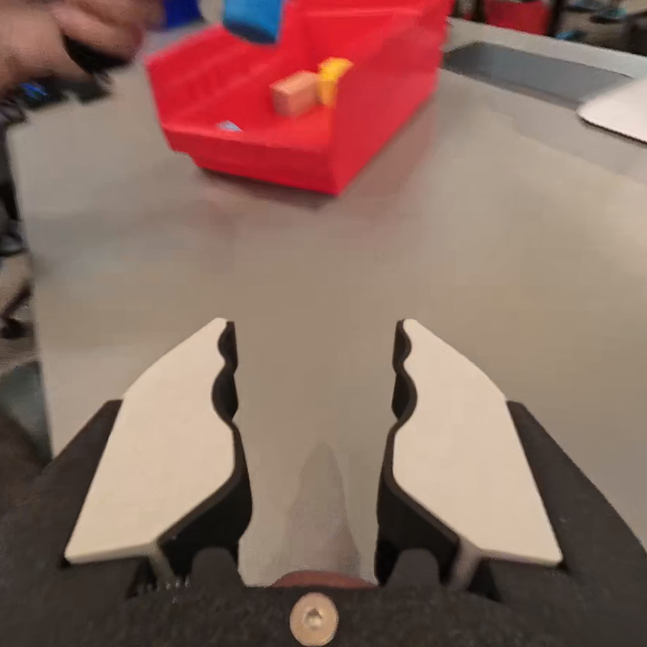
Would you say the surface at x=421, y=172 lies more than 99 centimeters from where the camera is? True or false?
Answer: False
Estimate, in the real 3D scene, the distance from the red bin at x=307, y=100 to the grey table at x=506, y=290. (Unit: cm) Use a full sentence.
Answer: The distance separating the red bin at x=307, y=100 and the grey table at x=506, y=290 is roughly 39.4 centimeters.
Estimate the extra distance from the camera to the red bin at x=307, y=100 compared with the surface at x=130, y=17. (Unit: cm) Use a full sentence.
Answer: Depth-wise, the red bin at x=307, y=100 exceeds the surface at x=130, y=17 by 28.5 centimeters.
